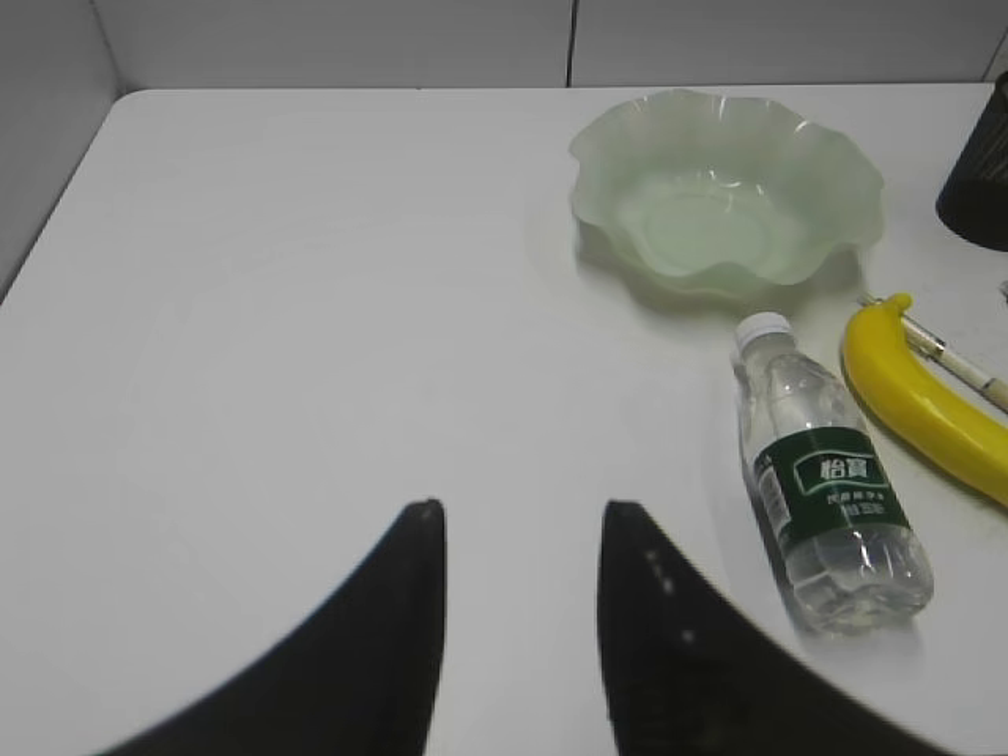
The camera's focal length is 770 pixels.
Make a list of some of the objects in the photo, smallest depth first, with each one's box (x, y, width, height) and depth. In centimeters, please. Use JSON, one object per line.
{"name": "clear plastic water bottle", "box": [736, 313, 196, 320], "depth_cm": 32.8}
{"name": "yellow banana", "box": [843, 293, 165, 213], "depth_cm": 44.0}
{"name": "white pen", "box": [858, 295, 150, 118], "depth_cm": 48.4}
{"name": "black cylindrical container", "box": [936, 72, 72, 180], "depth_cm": 55.7}
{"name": "pale green bowl", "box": [570, 90, 314, 206], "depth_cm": 59.6}

